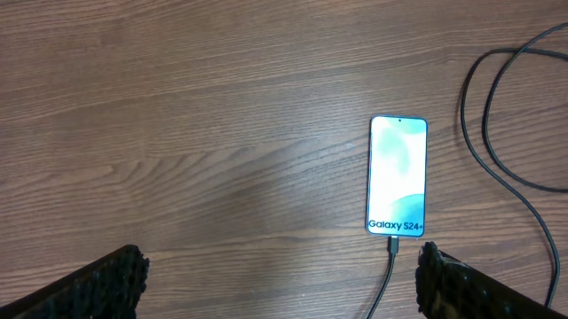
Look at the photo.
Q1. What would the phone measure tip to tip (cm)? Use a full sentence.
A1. The longest visible dimension of the phone is 15.7 cm.

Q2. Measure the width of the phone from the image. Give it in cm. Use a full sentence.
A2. Measured across, the phone comes to 7.4 cm.

